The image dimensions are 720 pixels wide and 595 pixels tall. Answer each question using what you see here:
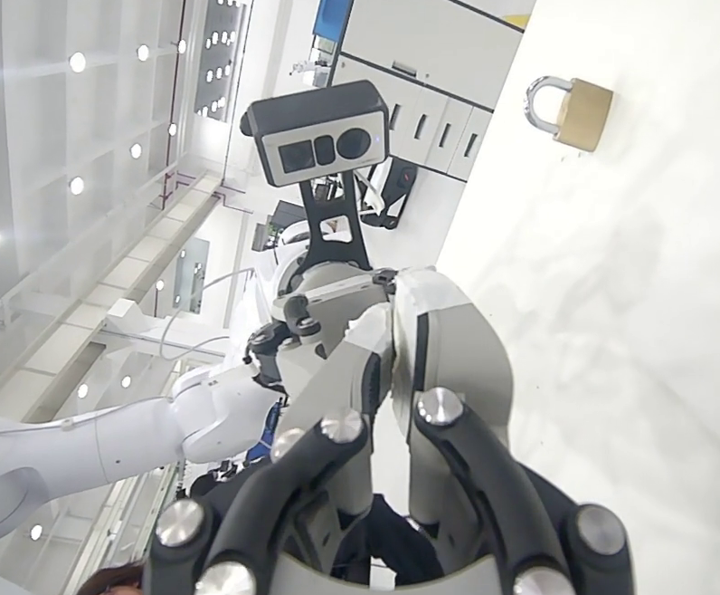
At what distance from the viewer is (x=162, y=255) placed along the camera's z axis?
19.992 feet

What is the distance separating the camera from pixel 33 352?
15.811 feet

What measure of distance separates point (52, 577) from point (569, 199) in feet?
19.384

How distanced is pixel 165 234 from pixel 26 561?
4.208 metres

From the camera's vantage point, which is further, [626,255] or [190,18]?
[190,18]

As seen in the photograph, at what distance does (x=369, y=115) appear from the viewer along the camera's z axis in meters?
0.214

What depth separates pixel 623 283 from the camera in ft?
0.856

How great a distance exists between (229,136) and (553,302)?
6.917 metres

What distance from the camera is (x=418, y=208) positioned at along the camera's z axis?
3.449 meters

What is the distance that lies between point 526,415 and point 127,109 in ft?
21.075

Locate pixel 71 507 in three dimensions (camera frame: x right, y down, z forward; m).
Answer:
(-3.200, 2.328, 4.627)

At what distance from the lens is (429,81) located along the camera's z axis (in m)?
2.502

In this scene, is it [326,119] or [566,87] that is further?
[566,87]

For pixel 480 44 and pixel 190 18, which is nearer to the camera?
pixel 480 44

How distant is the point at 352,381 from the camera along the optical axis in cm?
10.2

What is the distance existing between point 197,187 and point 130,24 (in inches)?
88.14

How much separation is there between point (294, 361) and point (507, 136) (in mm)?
390

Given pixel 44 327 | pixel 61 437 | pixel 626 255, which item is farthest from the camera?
pixel 44 327

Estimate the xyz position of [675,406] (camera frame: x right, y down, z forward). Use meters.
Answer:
(0.159, 0.054, 0.208)

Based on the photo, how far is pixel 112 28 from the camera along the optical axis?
185.70 inches

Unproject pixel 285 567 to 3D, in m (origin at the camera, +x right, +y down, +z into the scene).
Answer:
(-0.011, 0.041, 0.064)

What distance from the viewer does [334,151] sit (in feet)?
0.732

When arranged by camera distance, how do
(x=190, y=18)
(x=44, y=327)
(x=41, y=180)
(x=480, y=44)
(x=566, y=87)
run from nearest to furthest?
(x=566, y=87) → (x=480, y=44) → (x=41, y=180) → (x=44, y=327) → (x=190, y=18)
